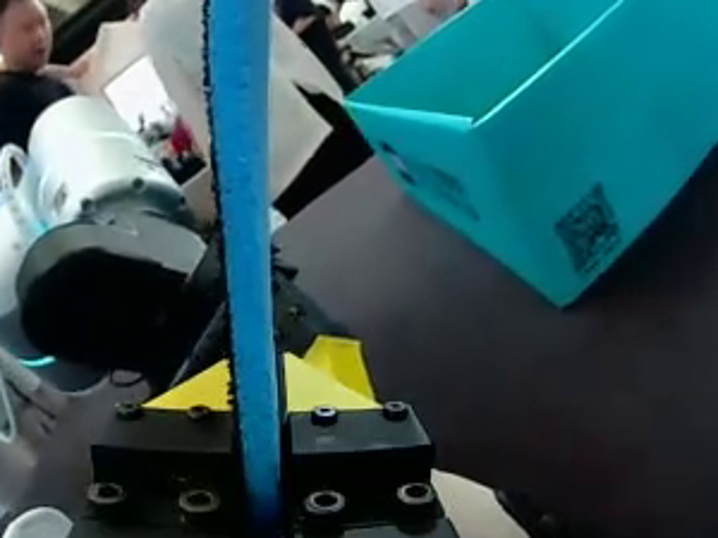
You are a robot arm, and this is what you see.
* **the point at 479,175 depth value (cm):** 30
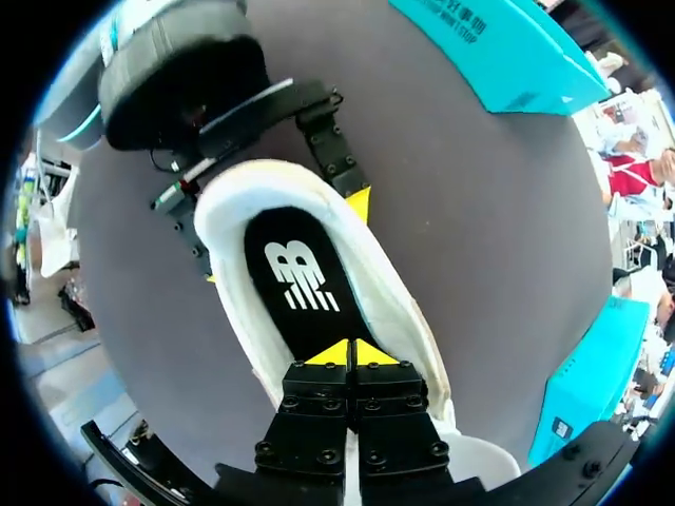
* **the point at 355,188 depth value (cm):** 12
